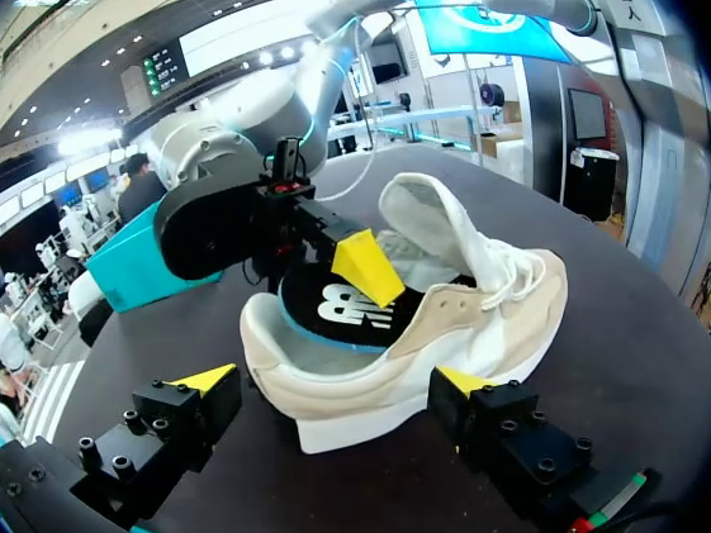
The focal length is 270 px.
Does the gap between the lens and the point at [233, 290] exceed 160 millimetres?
Yes
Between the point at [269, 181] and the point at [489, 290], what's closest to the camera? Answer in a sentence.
That would be the point at [489, 290].
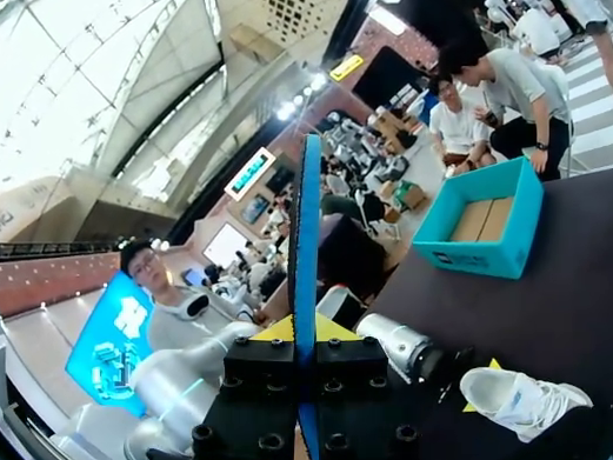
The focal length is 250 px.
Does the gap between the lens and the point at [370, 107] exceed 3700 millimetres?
Yes
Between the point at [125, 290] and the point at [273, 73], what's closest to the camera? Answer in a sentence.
That would be the point at [125, 290].
